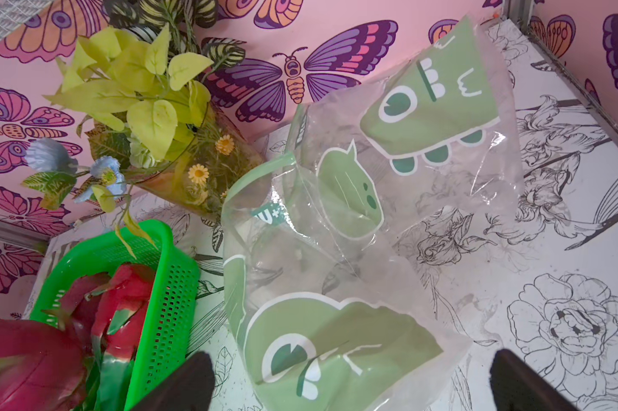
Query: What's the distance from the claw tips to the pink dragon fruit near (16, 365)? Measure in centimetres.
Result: 44.7 centimeters away.
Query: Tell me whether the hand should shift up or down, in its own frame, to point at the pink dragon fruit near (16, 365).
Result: Shift down.
